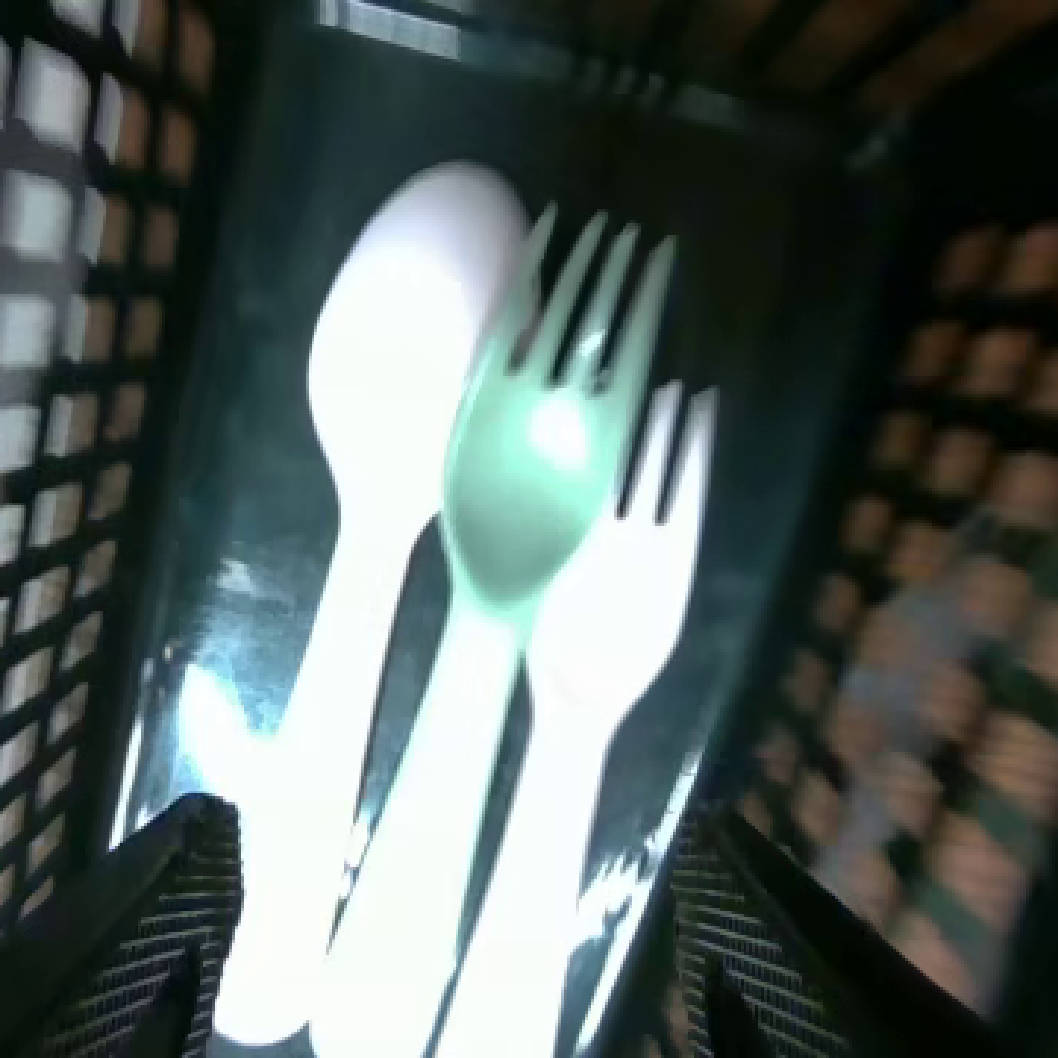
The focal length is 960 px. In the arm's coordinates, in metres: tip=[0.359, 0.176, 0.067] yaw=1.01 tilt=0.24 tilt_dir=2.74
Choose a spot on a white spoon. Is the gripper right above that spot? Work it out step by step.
White spoon: at (377, 386)
Spot straight below the gripper: (467, 677)
Offset right in the picture: about -0.011 m
Offset up in the picture: about 0.046 m
Picture right, in the arm's axes = (cos(yaw), sin(yaw)) = (cos(1.01), sin(1.01)) = (0.532, 0.847)
Picture up, in the arm's axes = (-sin(yaw), cos(yaw)) = (-0.847, 0.532)
Move = offset right * picture right + offset up * picture up = -0.011 * (0.532, 0.847) + 0.046 * (-0.847, 0.532) = (-0.045, 0.015) m
Goal = tip + move = (0.359, 0.176) + (-0.045, 0.015) = (0.314, 0.191) m
Length of the move = sqrt((-0.045)^2 + 0.015^2) = 0.047 m
Lined up (within 0.02 m)? 0.047 >= 0.02, so no
